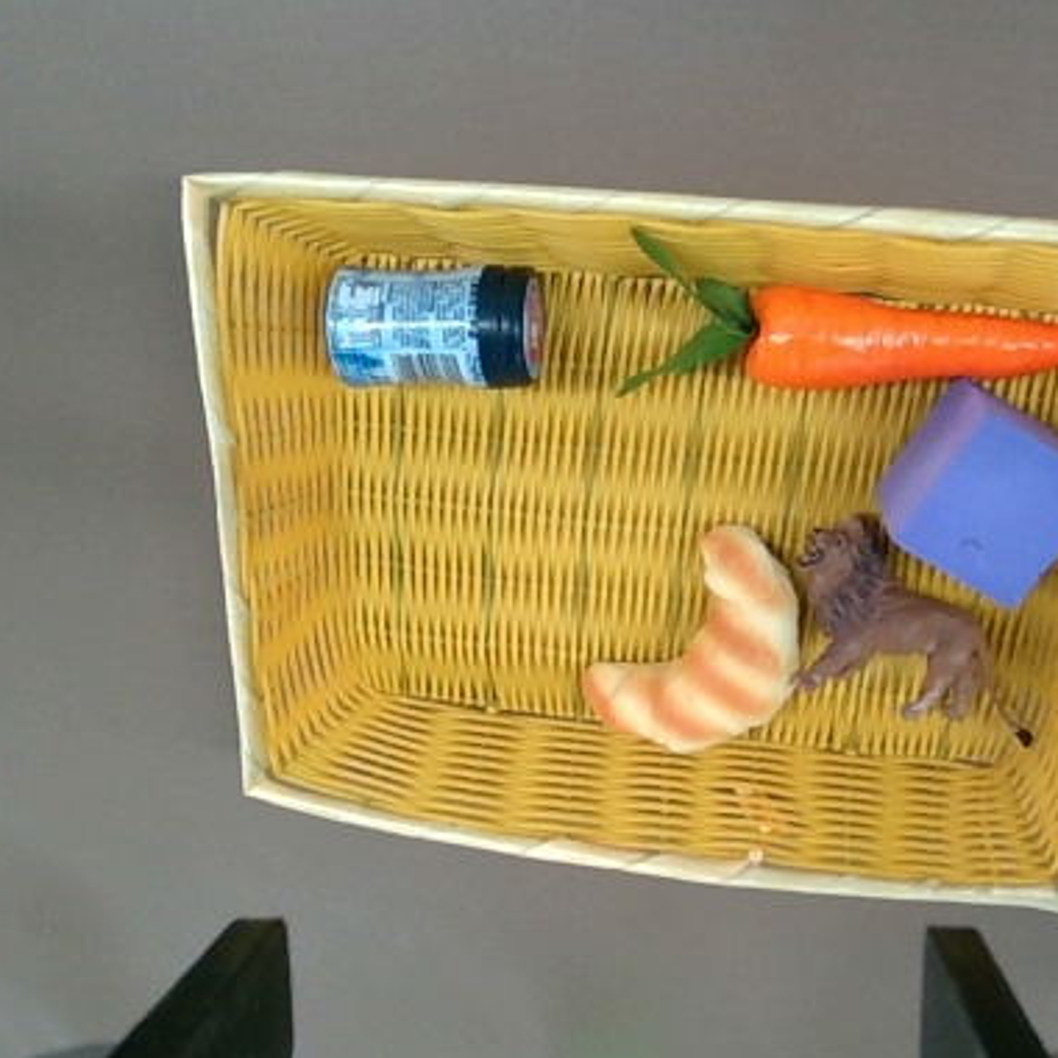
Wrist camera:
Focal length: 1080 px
(1) Does the dark can measure less than 3 inches from side to side?
Solution: yes
(2) Who is nearer to the camera, the dark can or the yellow basket?
Solution: the dark can
(3) Which has the larger distance to the camera, the orange carrot toy @ <808, 338> or the striped croissant toy @ <697, 700>?
Solution: the striped croissant toy
(4) What would a ruler say the dark can is, lengthwise? Round it.
Solution: approximately 3 inches
